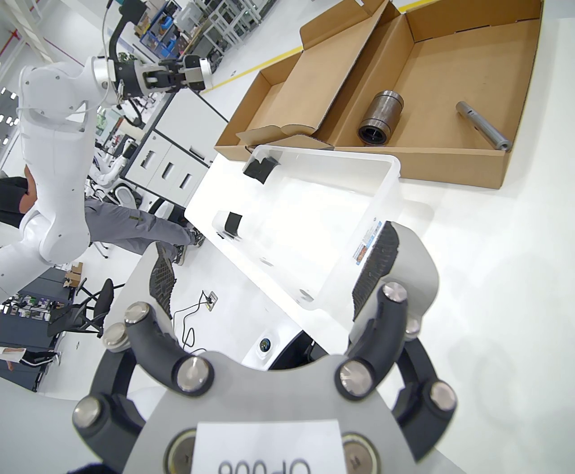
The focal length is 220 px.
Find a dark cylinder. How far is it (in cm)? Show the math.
Location: (381, 117)
Opposite edges: (366, 111), (396, 126)
Span in pixels = sqrt((396 - 366)^2 + (126 - 111)^2) = 34 px
Physical span ≈ 5.6 cm
Distance from the camera = focal length * physical span / span in pixels = 220 * 5.6 / 34 = 36.2 cm
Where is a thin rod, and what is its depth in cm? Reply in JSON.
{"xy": [483, 125], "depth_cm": 23.6}
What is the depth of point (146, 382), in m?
1.746
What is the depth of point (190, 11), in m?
4.121
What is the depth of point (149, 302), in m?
0.080
